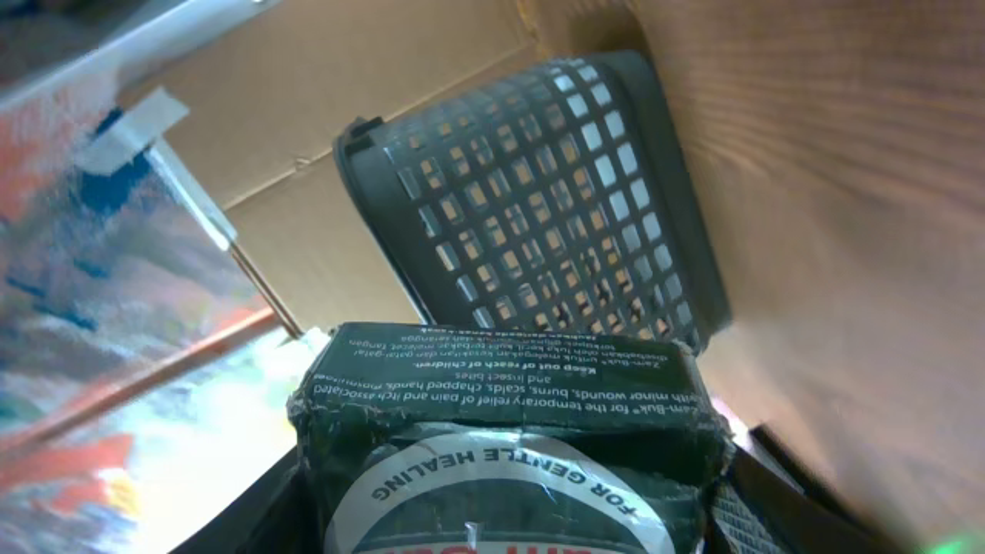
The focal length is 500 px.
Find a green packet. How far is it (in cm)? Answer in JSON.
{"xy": [497, 440], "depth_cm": 6.6}
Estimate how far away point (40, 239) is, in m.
0.78
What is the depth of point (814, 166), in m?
0.29
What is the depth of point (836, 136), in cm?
26.4
